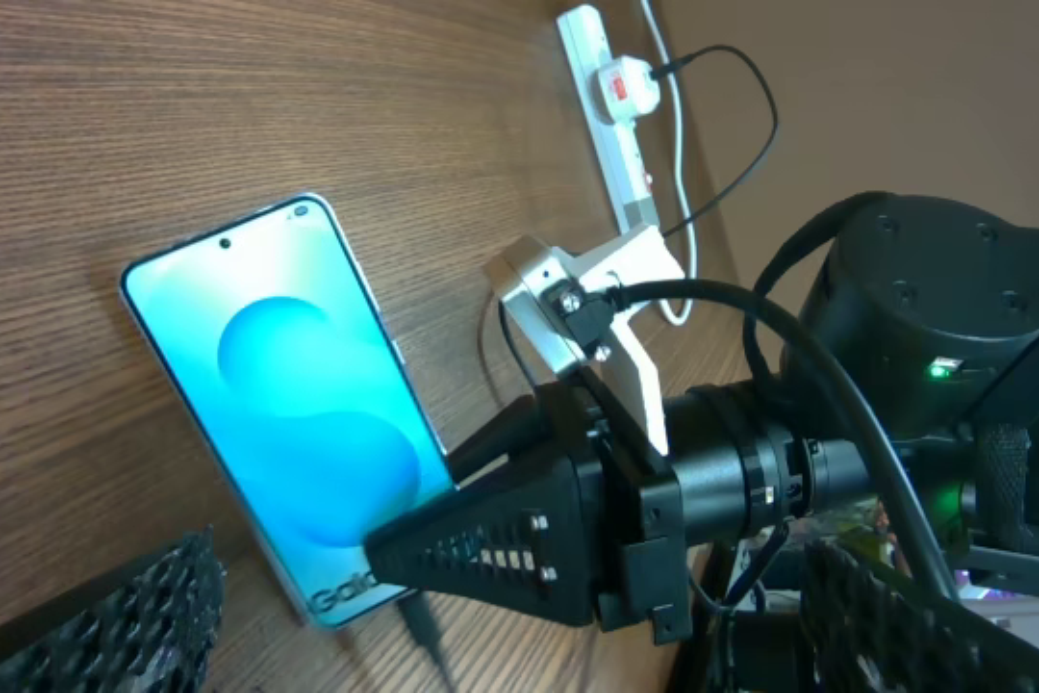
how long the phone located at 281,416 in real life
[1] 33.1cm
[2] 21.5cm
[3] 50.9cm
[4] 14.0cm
[4]
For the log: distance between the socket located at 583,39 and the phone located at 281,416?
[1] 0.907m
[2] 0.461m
[2]
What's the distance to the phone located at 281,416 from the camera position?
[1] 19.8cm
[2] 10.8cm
[1]
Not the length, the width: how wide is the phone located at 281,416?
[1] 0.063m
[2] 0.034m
[1]
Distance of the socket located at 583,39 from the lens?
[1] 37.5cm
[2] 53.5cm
[2]
